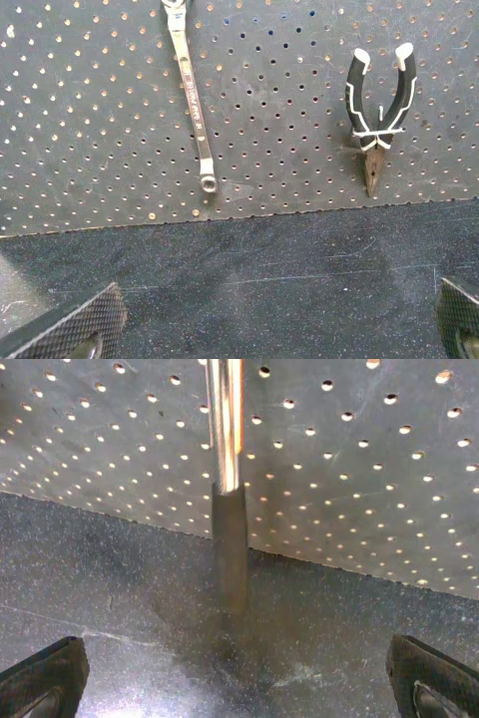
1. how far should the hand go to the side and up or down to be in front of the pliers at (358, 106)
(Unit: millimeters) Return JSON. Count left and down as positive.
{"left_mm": -67, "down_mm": 0}
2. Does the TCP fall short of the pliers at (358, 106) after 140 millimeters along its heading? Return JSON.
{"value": true}
